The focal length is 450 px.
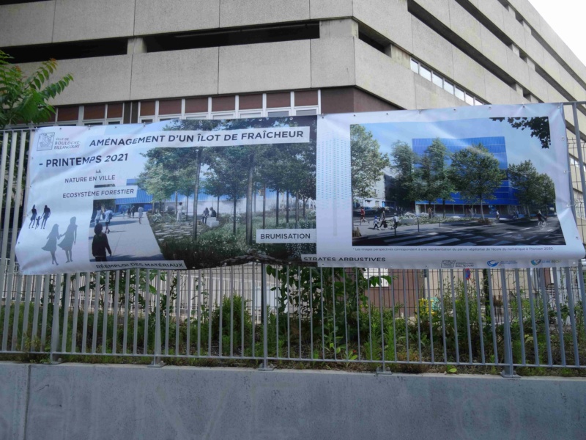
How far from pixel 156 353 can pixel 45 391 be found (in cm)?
121

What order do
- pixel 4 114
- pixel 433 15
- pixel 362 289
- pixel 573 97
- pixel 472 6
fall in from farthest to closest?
1. pixel 573 97
2. pixel 472 6
3. pixel 433 15
4. pixel 4 114
5. pixel 362 289

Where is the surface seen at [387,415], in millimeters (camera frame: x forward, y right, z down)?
(4258, 890, 1847)

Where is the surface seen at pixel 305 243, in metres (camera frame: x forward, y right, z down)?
(4.50, 0.13, 0.23)

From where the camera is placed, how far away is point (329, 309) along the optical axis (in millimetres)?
4941

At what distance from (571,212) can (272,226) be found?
2.93 m

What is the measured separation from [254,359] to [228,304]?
930 millimetres

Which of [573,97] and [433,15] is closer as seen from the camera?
[433,15]

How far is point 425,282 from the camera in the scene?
4.90 meters

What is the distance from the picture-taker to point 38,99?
6.38 metres

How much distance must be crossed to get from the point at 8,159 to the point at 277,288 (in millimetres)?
3812

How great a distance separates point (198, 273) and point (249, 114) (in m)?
9.44

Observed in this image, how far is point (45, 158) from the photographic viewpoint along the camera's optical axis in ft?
16.9

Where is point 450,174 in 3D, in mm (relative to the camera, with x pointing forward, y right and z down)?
(4496, 1569, -450)

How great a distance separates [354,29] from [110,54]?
8742mm

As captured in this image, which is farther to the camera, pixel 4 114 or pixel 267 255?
pixel 4 114

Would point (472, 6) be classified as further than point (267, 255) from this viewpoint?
Yes

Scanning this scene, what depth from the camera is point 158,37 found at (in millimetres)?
14969

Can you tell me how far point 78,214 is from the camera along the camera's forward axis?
4898 millimetres

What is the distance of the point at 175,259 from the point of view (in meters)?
4.69

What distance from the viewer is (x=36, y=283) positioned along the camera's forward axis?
16.8ft

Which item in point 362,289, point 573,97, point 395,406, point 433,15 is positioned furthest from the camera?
point 573,97

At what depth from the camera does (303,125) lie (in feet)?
15.6
